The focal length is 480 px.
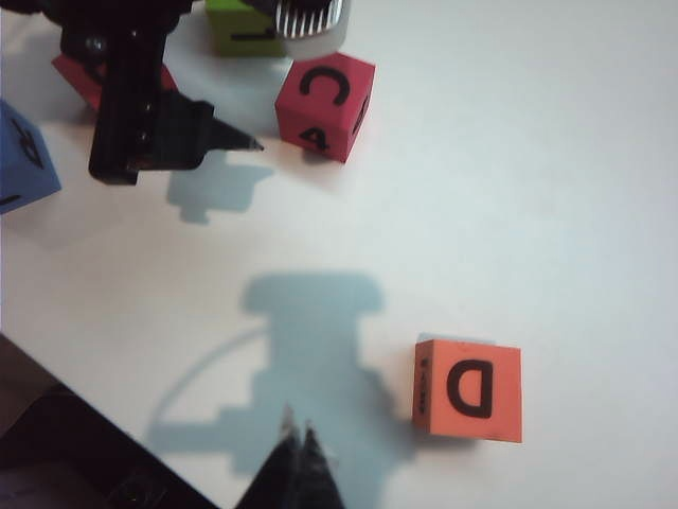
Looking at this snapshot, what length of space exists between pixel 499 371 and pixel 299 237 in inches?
6.10

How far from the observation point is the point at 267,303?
1.055 feet

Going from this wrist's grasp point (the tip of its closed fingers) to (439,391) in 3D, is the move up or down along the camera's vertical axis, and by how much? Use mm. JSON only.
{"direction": "down", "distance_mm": 39}

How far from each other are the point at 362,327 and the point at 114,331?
0.526 feet

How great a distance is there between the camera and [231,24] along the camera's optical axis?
1.087 feet

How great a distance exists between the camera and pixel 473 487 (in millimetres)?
301

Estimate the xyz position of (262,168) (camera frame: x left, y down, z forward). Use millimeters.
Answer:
(59, -61, 344)

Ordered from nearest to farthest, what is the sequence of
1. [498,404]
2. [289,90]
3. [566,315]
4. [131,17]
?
[131,17], [498,404], [289,90], [566,315]

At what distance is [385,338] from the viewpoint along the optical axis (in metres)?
0.32

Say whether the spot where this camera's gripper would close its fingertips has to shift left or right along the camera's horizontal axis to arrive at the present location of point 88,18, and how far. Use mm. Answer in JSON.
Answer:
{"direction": "left", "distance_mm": 86}

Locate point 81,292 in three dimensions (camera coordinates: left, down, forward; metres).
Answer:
(0.173, 0.026, 0.317)

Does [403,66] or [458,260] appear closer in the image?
[458,260]

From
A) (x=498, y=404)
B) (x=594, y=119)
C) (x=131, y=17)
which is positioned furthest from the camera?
(x=594, y=119)

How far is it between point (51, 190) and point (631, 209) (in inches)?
16.03

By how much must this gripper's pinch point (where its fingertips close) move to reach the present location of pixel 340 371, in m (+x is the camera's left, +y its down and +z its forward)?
(-0.006, 0.040, 0.218)

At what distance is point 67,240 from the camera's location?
324 millimetres

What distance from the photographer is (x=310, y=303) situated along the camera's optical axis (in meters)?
0.32

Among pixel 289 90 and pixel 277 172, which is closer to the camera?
pixel 289 90

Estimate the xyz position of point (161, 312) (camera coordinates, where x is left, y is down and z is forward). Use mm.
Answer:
(120, 39, 316)

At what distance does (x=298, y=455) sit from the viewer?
8.7 cm

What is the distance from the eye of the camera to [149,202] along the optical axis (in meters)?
0.33

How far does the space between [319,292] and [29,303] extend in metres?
0.19

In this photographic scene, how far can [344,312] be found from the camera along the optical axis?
0.32 meters

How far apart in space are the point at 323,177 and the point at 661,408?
0.903ft

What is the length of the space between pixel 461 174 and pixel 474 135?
0.03m

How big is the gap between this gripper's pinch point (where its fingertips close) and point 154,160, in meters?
0.14
